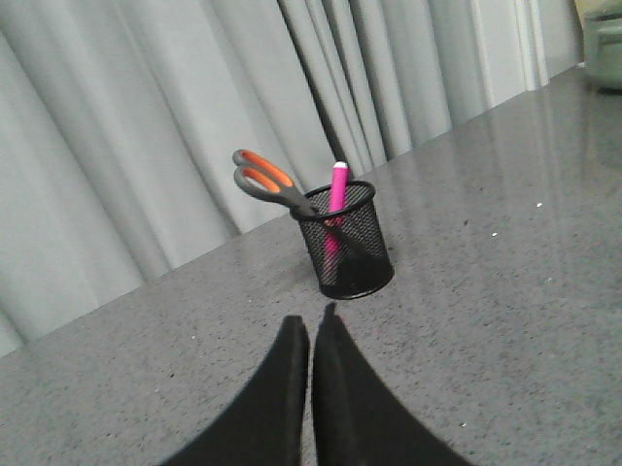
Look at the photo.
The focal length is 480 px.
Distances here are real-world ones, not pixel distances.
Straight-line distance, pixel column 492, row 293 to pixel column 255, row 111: 0.44 m.
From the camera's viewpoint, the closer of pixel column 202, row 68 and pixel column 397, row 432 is pixel column 397, row 432.
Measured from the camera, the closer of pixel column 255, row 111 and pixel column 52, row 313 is pixel column 52, row 313.
